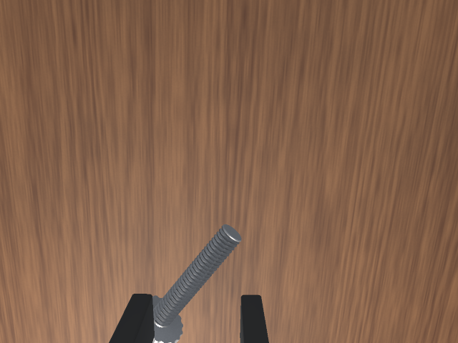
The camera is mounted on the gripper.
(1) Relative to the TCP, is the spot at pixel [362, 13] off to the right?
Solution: yes
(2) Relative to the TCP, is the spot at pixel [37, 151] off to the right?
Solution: no
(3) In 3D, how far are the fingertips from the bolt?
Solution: 4.0 centimeters
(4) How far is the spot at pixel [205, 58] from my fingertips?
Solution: 10.9 centimeters
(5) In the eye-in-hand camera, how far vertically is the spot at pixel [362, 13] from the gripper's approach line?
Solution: up: 11.2 centimeters
